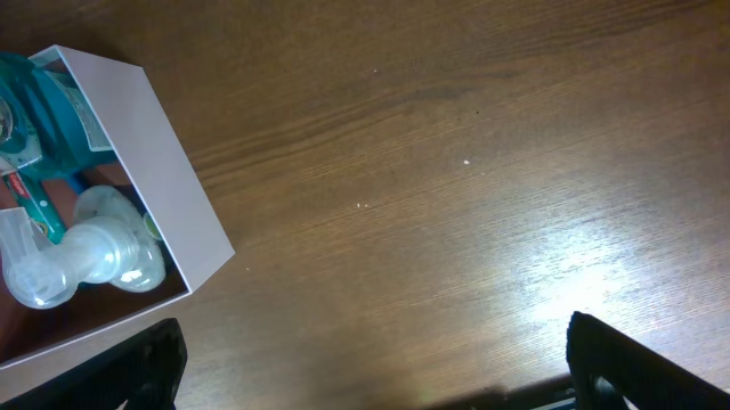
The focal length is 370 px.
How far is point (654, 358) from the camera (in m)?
0.068
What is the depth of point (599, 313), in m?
0.371
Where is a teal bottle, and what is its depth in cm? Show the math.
Position in the image: (54, 144)
Opposite edges: (57, 72), (57, 177)
Apparent span = 177 - 72 = 105 px
Actual span: about 6.9 cm
Distance from the camera = focal length * actual span / apparent span = 370 * 6.9 / 105 = 24.3 cm
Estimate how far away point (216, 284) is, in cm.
37.2
